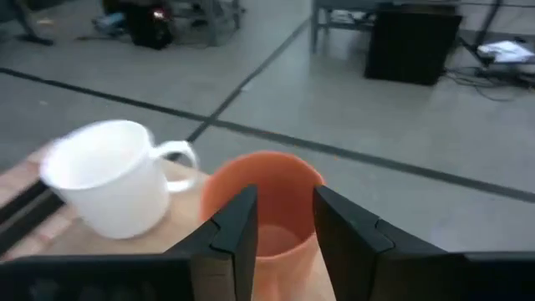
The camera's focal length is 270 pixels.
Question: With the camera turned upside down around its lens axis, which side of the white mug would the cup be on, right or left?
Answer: left

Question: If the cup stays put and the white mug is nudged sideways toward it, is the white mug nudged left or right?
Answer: right

